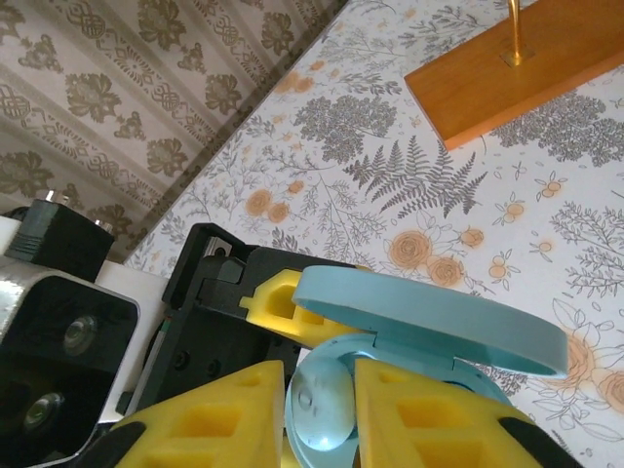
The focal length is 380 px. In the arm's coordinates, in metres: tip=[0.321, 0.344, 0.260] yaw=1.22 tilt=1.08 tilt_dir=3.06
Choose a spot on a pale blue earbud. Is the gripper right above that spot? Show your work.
Pale blue earbud: at (321, 409)
Spot straight below the gripper: (332, 384)
Offset right in the picture ≈ -0.003 m
Offset up in the picture ≈ -0.006 m
Picture right, in the arm's axes = (cos(yaw), sin(yaw)) = (cos(1.22), sin(1.22)) = (0.344, 0.939)
Picture up, in the arm's axes = (-sin(yaw), cos(yaw)) = (-0.939, 0.344)
Move = offset right × picture right + offset up × picture up = -0.003 × (0.344, 0.939) + (-0.006) × (-0.939, 0.344) = (0.005, -0.005) m
Target = tip + move = (0.321, 0.344) + (0.005, -0.005) = (0.326, 0.339) m
Distance to move = √(0.005² + (-0.005)²) = 0.007 m
Lined up (within 0.02 m)? 0.007 < 0.02, so yes
